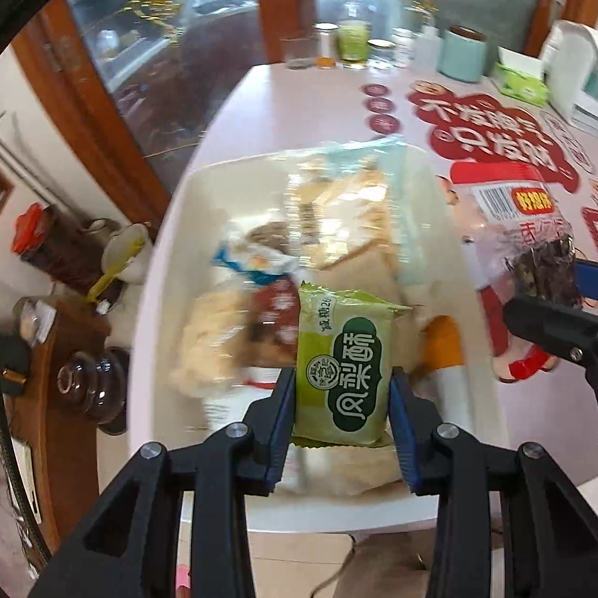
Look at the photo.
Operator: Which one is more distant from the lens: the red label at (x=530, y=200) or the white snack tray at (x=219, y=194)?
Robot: The white snack tray is more distant.
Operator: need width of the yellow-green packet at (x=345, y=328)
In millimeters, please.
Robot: About 38 mm across.
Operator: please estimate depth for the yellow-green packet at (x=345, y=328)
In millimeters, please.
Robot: I'd estimate 116 mm.
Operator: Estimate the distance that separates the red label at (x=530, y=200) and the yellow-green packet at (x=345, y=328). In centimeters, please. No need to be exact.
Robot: About 10 cm, straight-line.
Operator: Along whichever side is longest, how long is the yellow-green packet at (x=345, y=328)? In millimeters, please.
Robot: Estimated 64 mm.
